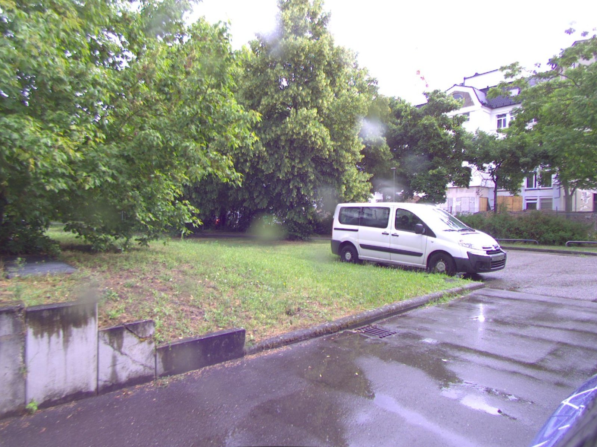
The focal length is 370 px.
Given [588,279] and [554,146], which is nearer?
[588,279]

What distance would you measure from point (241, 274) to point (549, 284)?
6.84 m

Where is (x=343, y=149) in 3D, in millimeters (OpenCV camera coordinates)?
(2190, -3538, 18508)

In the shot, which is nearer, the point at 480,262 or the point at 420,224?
the point at 480,262

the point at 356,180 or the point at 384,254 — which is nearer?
the point at 384,254

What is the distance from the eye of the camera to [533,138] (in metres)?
25.2

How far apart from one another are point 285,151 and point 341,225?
7.13 meters

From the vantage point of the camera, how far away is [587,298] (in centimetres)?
711

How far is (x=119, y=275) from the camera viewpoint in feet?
15.1

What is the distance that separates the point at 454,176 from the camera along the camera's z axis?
80.1ft

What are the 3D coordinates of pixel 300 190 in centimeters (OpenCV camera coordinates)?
(8, -155, 1819)

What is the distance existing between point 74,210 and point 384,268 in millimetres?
7123

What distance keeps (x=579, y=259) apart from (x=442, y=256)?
23.6ft

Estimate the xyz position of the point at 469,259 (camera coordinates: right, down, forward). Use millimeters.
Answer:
(3954, 801, 8888)

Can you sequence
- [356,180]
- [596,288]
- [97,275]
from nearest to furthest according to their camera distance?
1. [97,275]
2. [596,288]
3. [356,180]

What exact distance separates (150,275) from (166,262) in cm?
101

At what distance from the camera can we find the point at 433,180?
24661 mm

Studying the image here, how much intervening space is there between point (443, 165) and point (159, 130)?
2233 cm

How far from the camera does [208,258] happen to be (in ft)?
24.9

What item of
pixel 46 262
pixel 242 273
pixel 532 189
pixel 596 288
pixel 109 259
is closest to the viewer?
pixel 46 262

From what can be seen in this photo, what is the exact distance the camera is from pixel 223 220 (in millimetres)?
38157

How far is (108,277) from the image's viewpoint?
444cm

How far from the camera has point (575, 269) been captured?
10.8 metres
